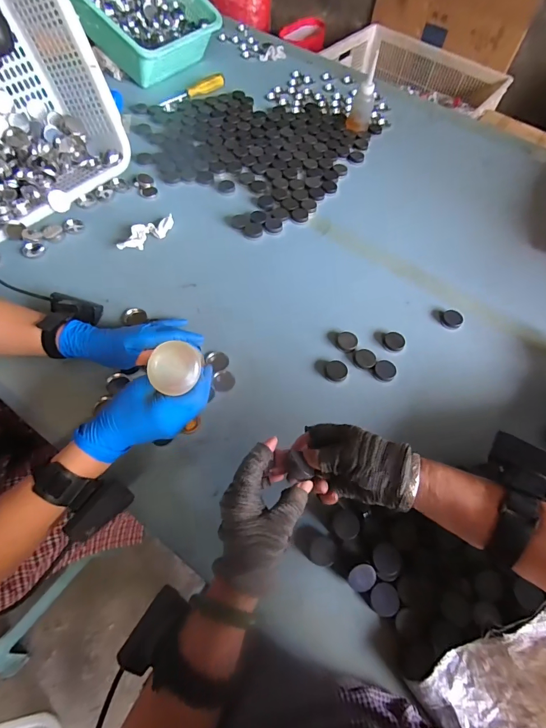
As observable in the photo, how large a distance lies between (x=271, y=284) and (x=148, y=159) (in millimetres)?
422

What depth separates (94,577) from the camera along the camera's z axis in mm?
971

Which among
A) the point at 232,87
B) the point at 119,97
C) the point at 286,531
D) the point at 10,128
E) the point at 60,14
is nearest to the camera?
the point at 286,531

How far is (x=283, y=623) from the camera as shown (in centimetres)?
41.3

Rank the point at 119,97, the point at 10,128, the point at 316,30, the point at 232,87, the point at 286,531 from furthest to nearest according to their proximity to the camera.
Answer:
the point at 316,30 > the point at 232,87 > the point at 119,97 > the point at 10,128 > the point at 286,531

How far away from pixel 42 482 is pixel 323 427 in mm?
306

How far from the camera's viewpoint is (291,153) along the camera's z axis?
2.773 ft

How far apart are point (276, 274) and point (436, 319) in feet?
0.960

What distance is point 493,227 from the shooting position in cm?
80.2

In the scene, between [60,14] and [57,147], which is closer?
[60,14]

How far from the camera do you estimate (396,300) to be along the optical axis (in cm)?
65.6

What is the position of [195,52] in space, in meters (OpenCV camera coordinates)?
(-0.199, -0.804, 0.964)

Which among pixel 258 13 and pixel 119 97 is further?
pixel 258 13

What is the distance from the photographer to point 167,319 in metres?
0.587

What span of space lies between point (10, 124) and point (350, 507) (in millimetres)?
886

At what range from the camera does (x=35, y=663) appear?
0.895m

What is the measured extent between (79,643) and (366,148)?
1391 mm

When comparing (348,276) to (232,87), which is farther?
(232,87)

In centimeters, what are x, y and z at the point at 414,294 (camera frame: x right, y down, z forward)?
(25.3, -12.5, 66.8)

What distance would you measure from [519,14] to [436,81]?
384 millimetres

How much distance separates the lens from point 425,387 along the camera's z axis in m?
0.594

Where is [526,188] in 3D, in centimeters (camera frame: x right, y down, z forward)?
(56.0, -38.8, 82.7)

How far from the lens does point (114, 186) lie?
29.40 inches
